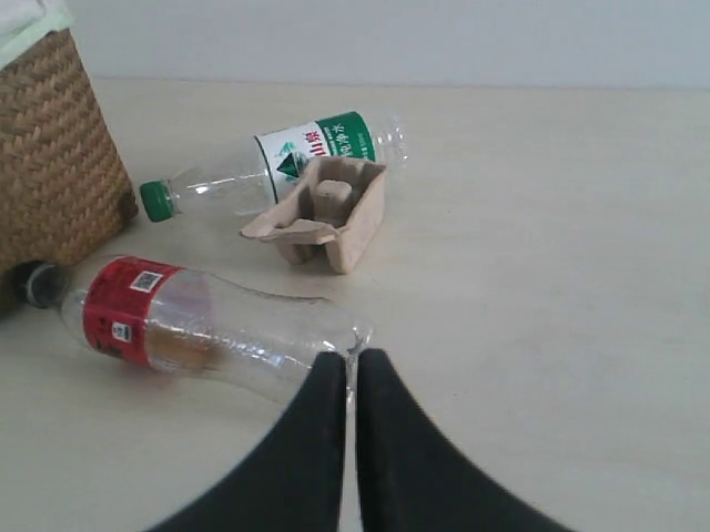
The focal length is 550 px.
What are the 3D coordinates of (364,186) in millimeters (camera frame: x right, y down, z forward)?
(9, -44, 424)

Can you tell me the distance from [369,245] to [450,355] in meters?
0.12

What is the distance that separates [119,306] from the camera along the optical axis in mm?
317

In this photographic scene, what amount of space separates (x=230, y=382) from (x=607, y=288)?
252 millimetres

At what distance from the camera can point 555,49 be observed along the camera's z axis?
60.3 cm

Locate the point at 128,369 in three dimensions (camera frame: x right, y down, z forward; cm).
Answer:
(-14.4, 8.1, 35.2)

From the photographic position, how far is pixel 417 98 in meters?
0.64

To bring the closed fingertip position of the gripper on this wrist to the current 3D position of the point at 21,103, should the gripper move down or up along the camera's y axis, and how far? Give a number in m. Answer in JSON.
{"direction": "up", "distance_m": 0.121}

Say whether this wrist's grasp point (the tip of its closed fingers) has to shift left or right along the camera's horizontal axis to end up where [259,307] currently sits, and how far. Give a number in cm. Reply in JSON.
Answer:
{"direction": "left", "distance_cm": 5.4}

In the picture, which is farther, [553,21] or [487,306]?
[553,21]

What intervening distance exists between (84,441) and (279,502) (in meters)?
0.30

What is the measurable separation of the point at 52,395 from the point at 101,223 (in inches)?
5.79

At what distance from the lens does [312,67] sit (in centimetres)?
69.5

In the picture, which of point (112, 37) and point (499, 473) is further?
point (112, 37)

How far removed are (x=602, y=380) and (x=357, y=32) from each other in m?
0.49

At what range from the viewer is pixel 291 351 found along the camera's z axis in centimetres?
31.1

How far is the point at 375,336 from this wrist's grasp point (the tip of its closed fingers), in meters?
0.23

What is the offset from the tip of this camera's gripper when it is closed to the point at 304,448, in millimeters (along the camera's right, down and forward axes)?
(-6, -3, -42)

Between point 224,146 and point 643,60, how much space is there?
45.5cm

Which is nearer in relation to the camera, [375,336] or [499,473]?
[499,473]

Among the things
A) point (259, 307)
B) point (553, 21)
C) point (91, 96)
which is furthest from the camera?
point (553, 21)

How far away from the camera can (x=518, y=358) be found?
32.8 cm

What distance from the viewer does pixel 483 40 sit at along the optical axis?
61.8cm

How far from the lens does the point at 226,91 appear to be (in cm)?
70.8

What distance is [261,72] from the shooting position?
0.72 m

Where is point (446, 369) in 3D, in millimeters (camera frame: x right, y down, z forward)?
(56, 76, 327)

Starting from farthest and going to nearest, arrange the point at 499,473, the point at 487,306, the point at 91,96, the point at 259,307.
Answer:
1. the point at 91,96
2. the point at 487,306
3. the point at 259,307
4. the point at 499,473
